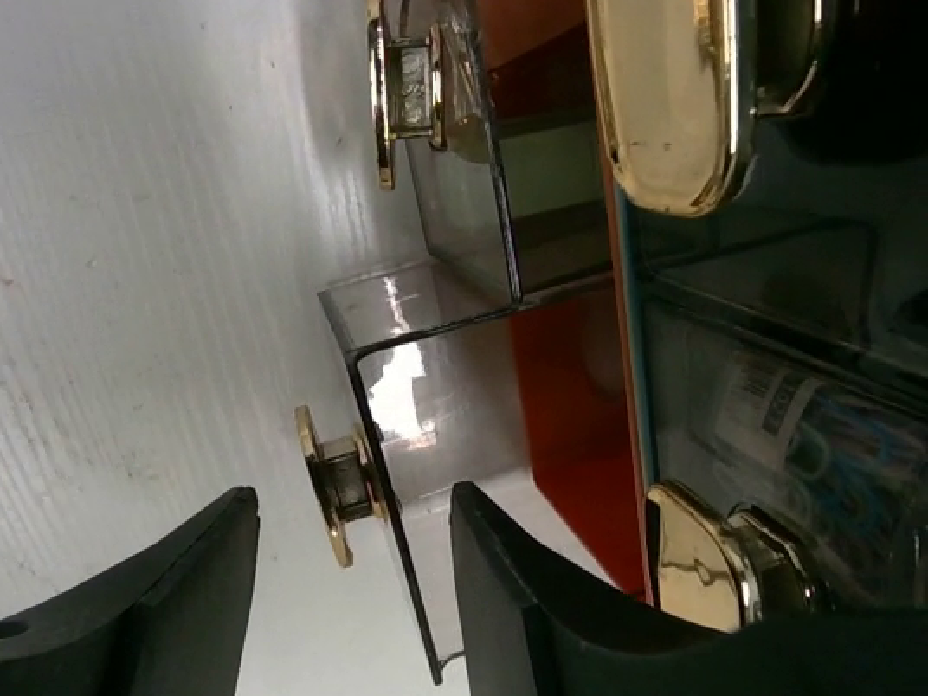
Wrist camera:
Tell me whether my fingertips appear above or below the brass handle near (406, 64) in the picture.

Below.

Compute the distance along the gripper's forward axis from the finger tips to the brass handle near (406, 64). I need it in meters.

0.056 meters.

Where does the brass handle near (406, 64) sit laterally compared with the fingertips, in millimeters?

11 millimeters to the right.

